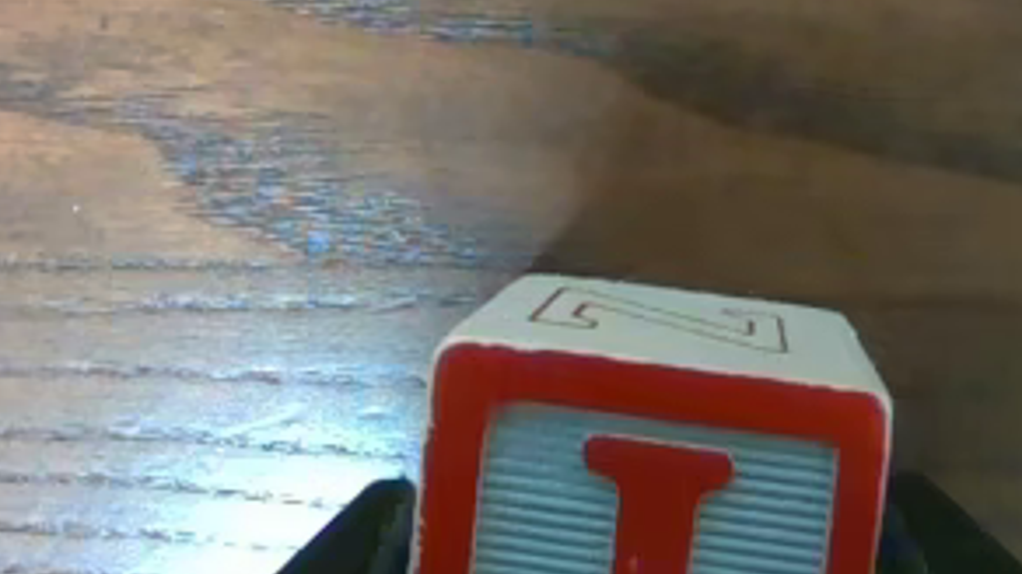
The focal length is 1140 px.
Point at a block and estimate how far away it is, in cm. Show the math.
Pixel: (663, 418)
Endpoints: (416, 518), (869, 566)
Size in pixels = √((869 − 416)² + (566 − 518)²) = 456 px
Actual size ≈ 2.9 cm
Distance from the camera = focal length × actual size / size in pixels = 1140 × 2.9 / 456 = 7.2 cm
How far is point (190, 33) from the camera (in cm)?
10.6
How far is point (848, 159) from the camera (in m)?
0.102
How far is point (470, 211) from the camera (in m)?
0.105
